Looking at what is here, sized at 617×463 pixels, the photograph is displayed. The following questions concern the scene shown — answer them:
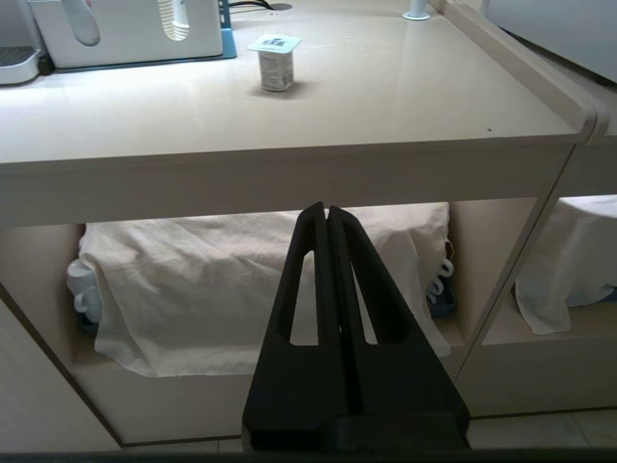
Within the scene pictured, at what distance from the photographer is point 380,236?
794mm

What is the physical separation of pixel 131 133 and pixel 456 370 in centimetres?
81.2

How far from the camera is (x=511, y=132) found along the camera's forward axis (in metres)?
0.525

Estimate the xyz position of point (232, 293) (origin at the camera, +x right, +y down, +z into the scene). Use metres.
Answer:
(-0.149, 0.122, 0.817)

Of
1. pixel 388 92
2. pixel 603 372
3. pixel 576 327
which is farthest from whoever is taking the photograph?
pixel 603 372

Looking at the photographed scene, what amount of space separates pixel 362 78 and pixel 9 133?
491mm

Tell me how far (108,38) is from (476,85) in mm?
570

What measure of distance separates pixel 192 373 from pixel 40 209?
44.9cm

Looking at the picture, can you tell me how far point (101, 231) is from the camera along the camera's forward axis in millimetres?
821

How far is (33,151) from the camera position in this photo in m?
0.487

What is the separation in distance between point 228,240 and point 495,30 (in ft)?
2.003

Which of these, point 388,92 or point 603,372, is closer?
point 388,92

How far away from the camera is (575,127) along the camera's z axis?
528 millimetres

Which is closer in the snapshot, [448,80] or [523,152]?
[523,152]

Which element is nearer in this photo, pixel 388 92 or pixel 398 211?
pixel 388 92

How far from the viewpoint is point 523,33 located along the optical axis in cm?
74.8

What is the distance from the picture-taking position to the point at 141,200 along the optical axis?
20.65 inches

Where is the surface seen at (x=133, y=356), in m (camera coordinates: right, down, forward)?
(-0.353, 0.252, 0.824)

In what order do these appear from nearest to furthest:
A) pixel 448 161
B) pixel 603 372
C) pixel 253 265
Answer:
pixel 448 161, pixel 253 265, pixel 603 372

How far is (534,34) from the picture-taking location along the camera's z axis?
72.5 cm

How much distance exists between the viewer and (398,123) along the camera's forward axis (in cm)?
53.9

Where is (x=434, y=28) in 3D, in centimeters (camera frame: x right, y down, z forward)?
(24.1, -39.1, 82.1)

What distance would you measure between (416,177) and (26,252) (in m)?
0.640
